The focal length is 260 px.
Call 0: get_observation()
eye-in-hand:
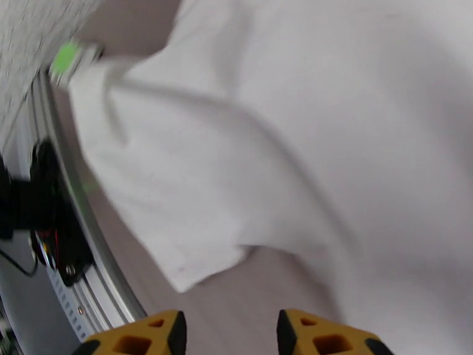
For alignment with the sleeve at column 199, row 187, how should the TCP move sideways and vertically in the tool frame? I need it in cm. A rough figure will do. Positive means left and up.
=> +3, +0
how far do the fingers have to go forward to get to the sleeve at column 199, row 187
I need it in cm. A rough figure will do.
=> 11
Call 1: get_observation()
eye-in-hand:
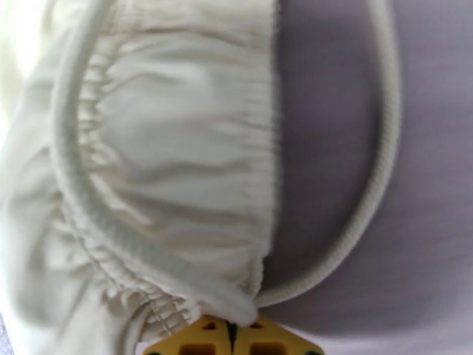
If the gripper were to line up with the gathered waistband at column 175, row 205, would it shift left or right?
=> left
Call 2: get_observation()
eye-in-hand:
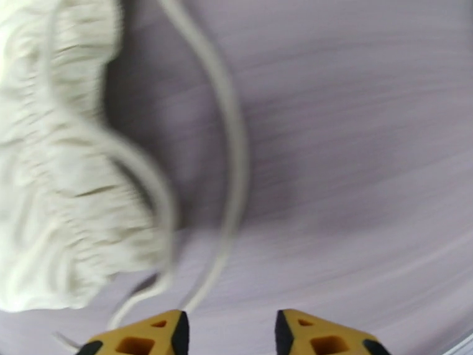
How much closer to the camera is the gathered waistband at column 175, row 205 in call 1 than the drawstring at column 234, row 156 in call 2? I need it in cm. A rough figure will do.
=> 4
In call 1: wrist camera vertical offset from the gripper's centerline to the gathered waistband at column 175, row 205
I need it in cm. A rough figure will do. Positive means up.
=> +5
